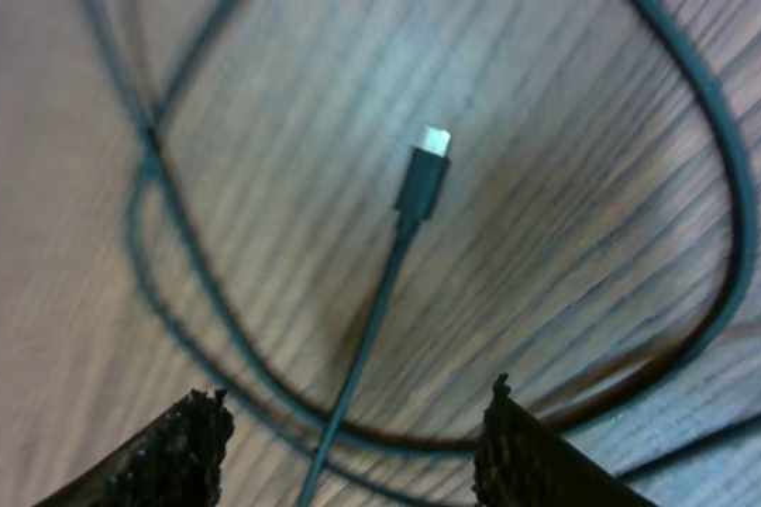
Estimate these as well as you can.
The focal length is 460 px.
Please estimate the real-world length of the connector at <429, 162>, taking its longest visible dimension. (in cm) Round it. 3 cm
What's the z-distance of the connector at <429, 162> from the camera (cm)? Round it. 14 cm
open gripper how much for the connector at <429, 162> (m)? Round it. 0.01 m
